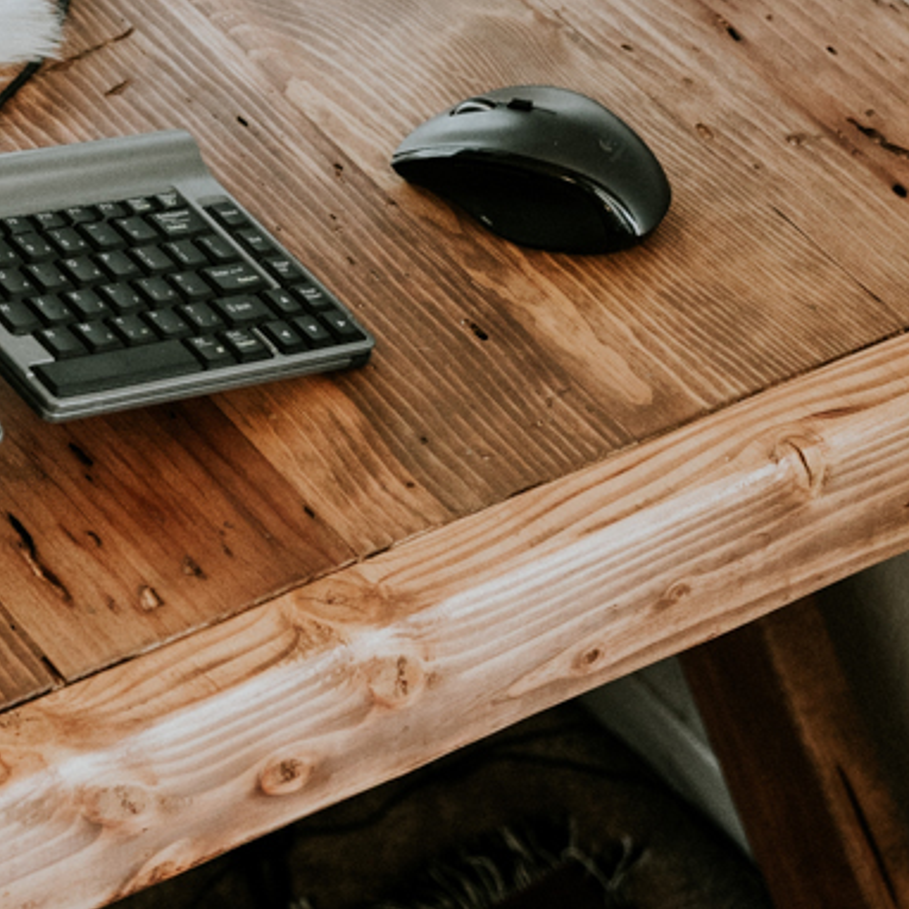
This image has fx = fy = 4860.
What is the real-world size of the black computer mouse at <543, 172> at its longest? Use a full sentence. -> The longest side of the black computer mouse at <543, 172> is approximately 0.3 ft.
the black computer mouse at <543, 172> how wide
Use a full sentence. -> The real-world width of the black computer mouse at <543, 172> is close to 0.2 ft.
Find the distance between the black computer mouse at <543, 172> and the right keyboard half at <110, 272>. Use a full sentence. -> The actual distance between the black computer mouse at <543, 172> and the right keyboard half at <110, 272> is close to 0.5 ft.
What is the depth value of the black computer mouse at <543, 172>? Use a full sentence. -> The range from the camera to the black computer mouse at <543, 172> is 5.5 ft.
